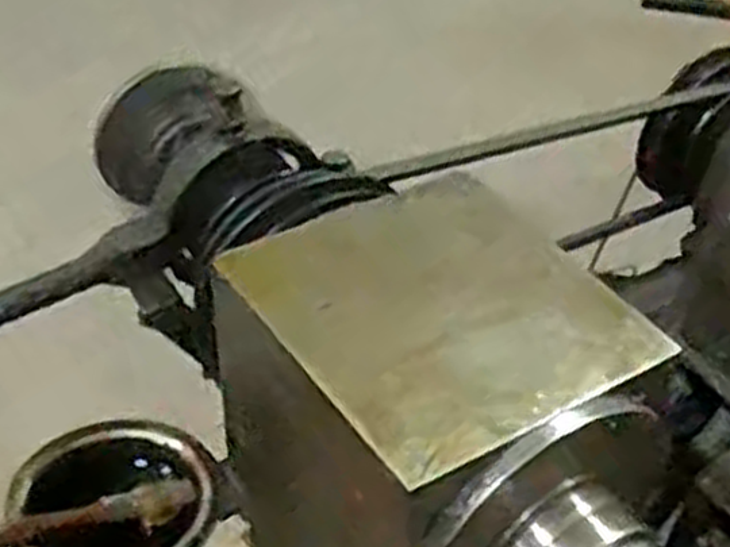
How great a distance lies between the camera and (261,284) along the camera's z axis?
524 millimetres

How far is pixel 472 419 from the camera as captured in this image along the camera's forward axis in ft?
1.483

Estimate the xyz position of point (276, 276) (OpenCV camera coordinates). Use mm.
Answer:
(-42, 1, 521)

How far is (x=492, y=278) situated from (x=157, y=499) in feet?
1.079

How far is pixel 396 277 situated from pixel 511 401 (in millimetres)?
85

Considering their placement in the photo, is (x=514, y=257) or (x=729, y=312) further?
(x=729, y=312)

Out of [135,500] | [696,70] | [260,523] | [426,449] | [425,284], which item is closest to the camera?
[426,449]

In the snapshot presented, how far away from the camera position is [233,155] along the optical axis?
0.652 m

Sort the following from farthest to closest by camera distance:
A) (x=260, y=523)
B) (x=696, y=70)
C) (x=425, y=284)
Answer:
(x=696, y=70), (x=260, y=523), (x=425, y=284)

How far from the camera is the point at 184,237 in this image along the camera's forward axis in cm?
66.1

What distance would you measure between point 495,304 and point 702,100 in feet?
1.195

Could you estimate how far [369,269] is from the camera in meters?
0.506

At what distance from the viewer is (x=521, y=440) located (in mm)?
446

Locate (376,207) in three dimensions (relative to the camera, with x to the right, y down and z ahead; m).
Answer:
(0.006, -0.034, 0.558)

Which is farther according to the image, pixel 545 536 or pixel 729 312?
pixel 729 312

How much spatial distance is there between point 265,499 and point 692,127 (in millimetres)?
428

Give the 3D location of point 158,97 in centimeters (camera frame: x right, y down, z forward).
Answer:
(-13.3, -11.4, 72.1)

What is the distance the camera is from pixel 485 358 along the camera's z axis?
1.562 feet

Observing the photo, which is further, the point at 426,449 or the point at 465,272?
the point at 465,272

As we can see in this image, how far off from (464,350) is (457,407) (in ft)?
0.107

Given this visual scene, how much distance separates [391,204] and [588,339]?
0.424 ft

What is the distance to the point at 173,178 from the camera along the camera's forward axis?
655mm

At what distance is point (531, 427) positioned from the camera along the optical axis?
44.9cm
